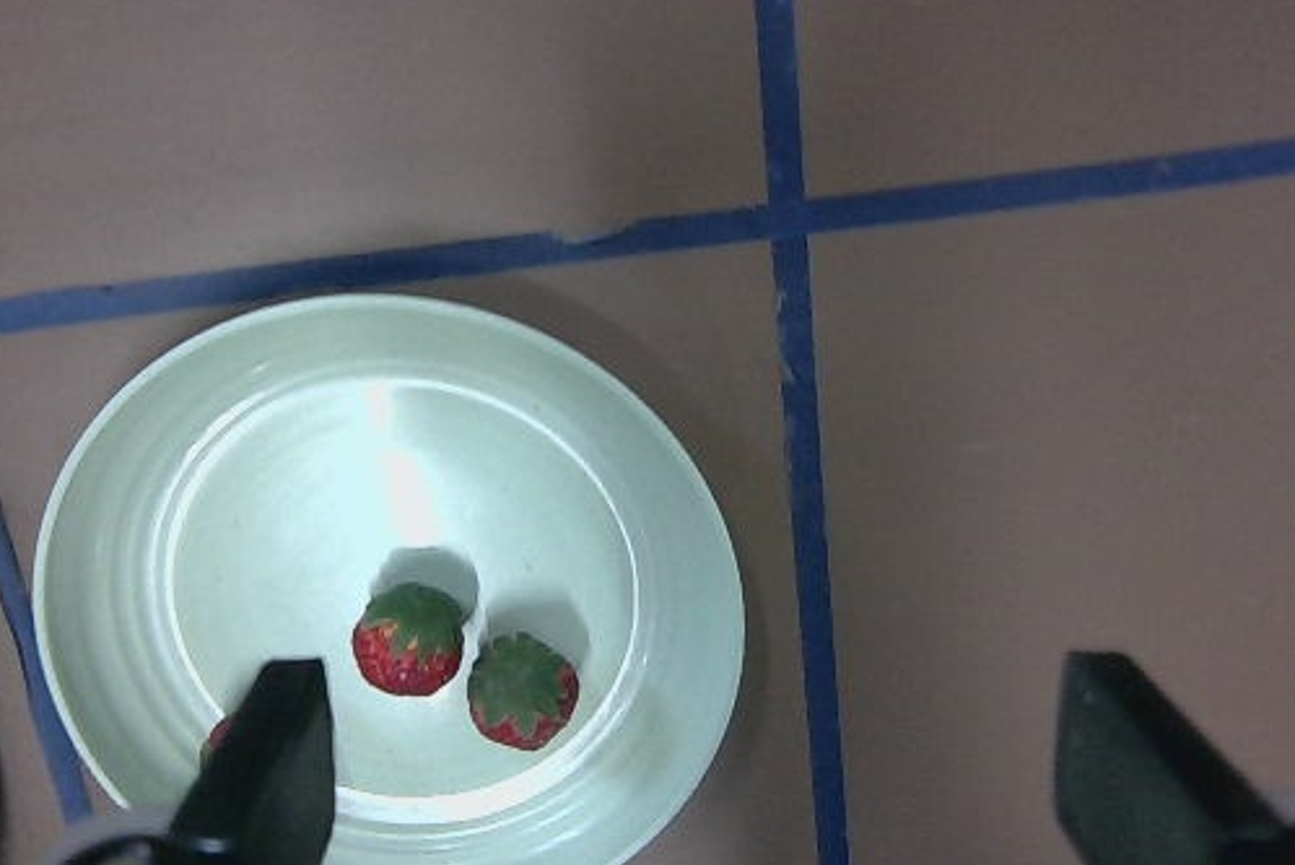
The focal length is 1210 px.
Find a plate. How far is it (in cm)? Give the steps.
Position in the image: (328, 450)
Edges: (95, 424), (695, 786)
Size in pixels = √((695 − 95)² + (786 − 424)²) = 701 px
True size ≈ 19.9 cm
Distance from the camera = focal length × true size ÷ size in pixels = 1210 × 19.9 ÷ 701 = 34.3 cm
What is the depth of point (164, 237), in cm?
33.4
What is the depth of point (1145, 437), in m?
0.35
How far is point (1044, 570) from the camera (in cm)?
36.4
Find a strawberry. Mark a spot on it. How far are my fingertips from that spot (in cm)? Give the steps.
Where the fingertips would meet: at (692, 690), depth ≈ 15.9 cm
Strawberry: at (522, 684), depth ≈ 34.9 cm
Ahead = object depth − fingertip depth = 34.9 − 15.9 = 19.0 cm
Right of the fingertips ≈ -3.5 cm
Down from the fingertips ≈ 4.4 cm
Total distance = √(ahead² + right² + down²) = √(19.0² + (-3.5)² + 4.4²) = 19.8 cm
